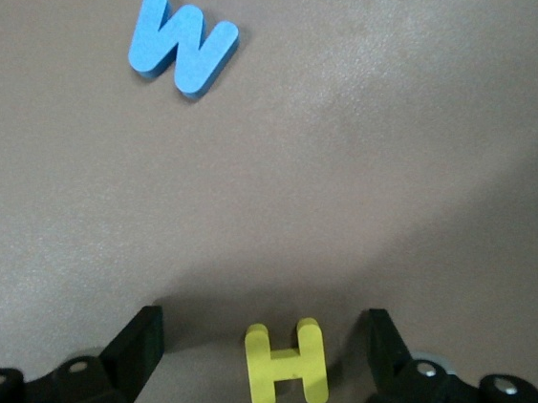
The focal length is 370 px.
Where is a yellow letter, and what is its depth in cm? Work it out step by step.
Location: (302, 363)
Endpoints: (248, 369), (324, 360)
Apparent size = √((324 − 248)² + (369 − 360)²) = 77 px
True size ≈ 2.8 cm
Distance from the camera = focal length × true size / apparent size = 370 × 2.8 / 77 = 13.5 cm
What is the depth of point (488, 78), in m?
0.146
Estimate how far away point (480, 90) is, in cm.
14.6
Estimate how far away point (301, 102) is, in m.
0.145
